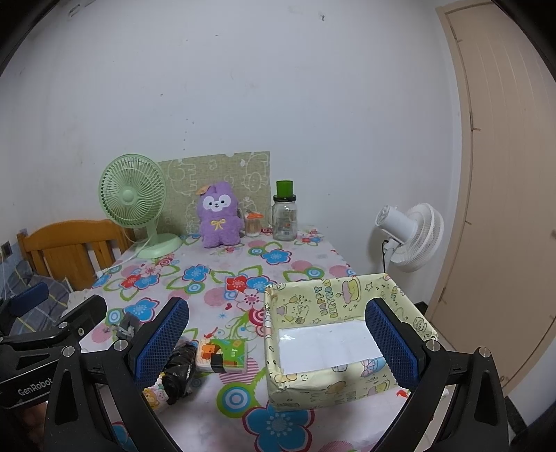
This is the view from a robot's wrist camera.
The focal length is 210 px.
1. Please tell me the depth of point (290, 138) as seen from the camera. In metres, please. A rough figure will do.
0.71
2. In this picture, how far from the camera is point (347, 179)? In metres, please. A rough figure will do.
0.79
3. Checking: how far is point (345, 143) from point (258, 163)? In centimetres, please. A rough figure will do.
34
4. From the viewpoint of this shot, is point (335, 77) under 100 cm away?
Yes.
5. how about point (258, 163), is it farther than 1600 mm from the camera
No.
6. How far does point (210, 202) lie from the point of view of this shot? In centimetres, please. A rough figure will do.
67
